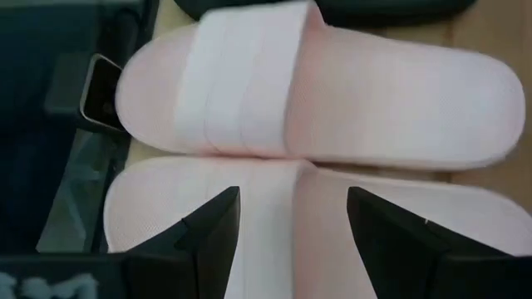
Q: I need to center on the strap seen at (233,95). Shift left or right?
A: I'm going with left.
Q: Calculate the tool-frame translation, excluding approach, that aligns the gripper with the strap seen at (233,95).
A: Go 29 millimetres to the left and 32 millimetres up.
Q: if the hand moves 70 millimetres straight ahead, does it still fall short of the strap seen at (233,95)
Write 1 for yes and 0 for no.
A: 0
